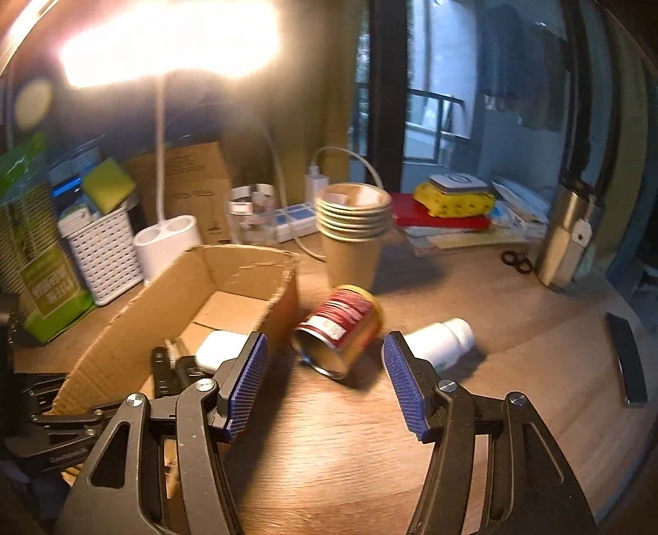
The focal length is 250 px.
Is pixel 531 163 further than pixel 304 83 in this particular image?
Yes

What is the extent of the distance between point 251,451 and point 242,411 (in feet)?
0.378

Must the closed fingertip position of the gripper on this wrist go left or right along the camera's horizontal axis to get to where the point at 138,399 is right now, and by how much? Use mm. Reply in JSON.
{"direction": "left", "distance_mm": 65}

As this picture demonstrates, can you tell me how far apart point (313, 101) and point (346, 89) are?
0.057 metres

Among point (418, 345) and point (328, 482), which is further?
point (418, 345)

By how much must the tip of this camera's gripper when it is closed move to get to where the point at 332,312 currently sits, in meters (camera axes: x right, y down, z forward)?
(0.004, -0.003, 0.062)

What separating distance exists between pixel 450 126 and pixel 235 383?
2503 mm

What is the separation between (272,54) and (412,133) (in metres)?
2.352

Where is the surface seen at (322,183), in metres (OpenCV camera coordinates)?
(-0.005, -0.140, 0.403)

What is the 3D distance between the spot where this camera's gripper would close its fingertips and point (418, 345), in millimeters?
88

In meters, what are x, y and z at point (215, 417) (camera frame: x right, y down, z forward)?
(-0.035, 0.047, 0.064)

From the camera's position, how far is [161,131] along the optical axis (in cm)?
19.4

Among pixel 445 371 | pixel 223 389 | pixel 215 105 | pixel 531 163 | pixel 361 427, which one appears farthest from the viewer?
pixel 531 163

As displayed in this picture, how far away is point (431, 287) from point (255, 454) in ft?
0.854

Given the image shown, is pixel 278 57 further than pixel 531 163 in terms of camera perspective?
No

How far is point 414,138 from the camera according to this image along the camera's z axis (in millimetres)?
2142

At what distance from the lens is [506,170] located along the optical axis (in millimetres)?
1799

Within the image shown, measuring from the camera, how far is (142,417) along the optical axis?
0.053 meters

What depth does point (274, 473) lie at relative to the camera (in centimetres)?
13.3

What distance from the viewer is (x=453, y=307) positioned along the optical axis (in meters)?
0.262

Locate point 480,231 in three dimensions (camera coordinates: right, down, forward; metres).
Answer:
(0.274, -0.065, 0.384)

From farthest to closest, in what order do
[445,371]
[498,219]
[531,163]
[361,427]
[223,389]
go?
[531,163] > [498,219] > [445,371] > [361,427] > [223,389]

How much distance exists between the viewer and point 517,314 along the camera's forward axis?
9.49 inches

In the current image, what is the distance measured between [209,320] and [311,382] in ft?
0.422

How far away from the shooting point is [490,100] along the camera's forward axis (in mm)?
1116

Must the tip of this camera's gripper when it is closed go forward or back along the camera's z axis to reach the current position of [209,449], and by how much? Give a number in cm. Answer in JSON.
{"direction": "back", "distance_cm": 8.1}

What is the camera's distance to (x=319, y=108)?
356mm
